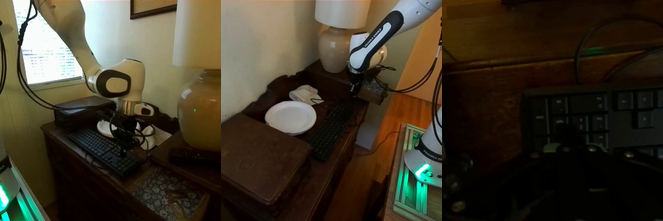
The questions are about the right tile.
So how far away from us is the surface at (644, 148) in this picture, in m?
0.230 metres

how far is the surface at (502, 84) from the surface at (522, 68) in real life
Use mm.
26 millimetres

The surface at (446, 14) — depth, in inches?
40.8 inches

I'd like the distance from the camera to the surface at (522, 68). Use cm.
23.2 centimetres

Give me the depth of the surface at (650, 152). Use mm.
230 millimetres

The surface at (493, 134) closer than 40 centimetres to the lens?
yes

